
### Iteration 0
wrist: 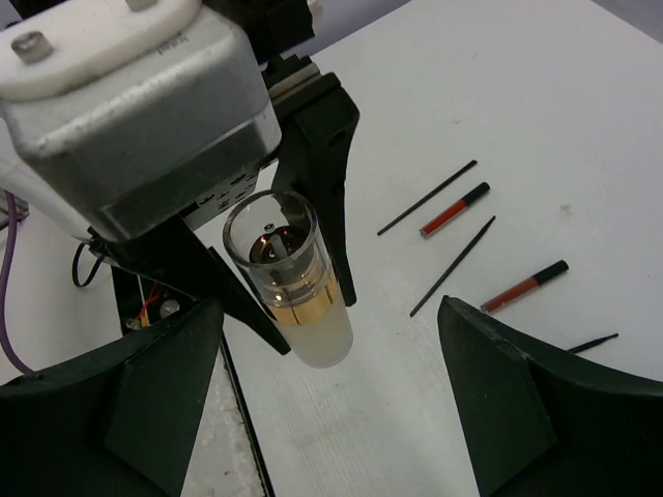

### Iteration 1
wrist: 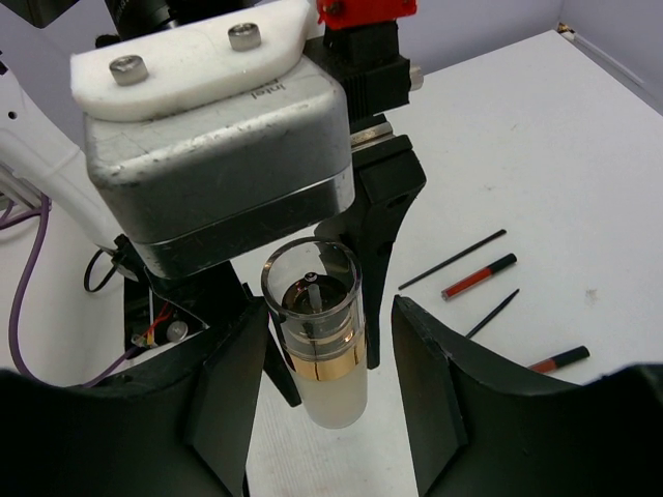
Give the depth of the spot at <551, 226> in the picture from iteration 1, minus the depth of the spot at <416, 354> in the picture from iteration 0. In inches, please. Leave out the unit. 3.2
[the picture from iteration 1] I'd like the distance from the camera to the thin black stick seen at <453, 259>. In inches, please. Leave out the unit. 20.7
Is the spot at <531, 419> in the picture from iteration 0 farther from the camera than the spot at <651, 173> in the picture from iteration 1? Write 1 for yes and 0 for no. 0
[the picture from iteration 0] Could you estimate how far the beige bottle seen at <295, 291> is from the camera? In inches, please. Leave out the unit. 6.2
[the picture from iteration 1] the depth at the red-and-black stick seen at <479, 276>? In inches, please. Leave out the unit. 19.6
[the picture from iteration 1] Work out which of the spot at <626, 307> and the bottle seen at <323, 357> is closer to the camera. bottle seen at <323, 357>
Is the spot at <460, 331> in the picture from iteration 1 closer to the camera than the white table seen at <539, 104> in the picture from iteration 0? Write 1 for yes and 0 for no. 1
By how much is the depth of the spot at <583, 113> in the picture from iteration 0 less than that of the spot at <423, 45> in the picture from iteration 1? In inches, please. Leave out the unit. 7.8
